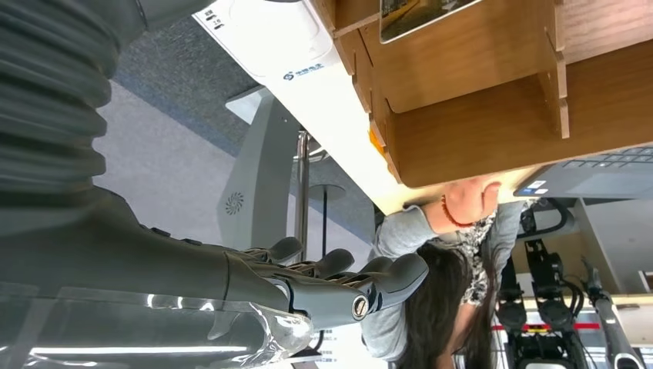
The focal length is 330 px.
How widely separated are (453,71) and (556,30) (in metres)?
0.072

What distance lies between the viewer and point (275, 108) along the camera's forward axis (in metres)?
1.457

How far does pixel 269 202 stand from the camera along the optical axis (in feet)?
4.291

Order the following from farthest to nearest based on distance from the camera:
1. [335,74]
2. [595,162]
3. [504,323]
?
[504,323] > [595,162] > [335,74]

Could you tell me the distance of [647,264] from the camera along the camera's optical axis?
2.371 metres

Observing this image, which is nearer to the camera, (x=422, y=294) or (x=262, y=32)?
(x=262, y=32)

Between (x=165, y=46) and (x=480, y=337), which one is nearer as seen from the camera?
(x=480, y=337)

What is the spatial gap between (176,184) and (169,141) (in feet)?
1.985

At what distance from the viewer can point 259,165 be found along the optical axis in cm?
131.2

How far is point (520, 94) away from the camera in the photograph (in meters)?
0.214

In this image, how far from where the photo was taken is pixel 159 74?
141.8 centimetres

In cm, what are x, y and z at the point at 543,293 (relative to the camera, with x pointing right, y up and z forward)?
(114.0, -54.7, 172.0)

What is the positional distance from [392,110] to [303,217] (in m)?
1.451

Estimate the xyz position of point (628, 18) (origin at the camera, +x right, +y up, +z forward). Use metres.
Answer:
(0.169, 0.095, 0.184)

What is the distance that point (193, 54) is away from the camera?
51.78 inches

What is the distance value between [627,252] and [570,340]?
139.8 centimetres

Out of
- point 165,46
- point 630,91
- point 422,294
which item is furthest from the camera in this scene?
point 165,46

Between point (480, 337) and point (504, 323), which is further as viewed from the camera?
point (504, 323)

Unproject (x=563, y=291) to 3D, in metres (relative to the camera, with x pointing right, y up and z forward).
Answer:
(1.252, -0.542, 1.728)

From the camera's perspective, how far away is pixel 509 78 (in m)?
0.217

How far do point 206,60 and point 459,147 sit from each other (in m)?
1.347

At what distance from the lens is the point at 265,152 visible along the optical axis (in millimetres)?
1358

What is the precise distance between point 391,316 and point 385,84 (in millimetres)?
648
